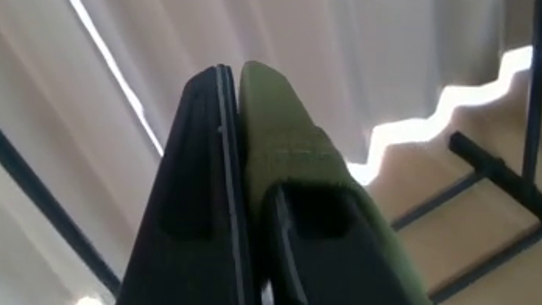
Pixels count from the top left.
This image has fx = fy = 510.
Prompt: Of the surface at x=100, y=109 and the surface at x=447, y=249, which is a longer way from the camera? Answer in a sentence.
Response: My answer is the surface at x=447, y=249.

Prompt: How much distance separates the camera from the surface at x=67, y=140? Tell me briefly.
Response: 839 mm, roughly.

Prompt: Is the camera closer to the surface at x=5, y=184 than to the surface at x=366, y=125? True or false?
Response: True.

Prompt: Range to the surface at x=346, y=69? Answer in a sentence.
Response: It's roughly 1045 mm from the lens.

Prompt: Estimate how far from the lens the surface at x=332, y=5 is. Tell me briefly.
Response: Maybe 936 mm.

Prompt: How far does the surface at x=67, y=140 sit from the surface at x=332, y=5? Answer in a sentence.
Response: I'd say 535 mm.

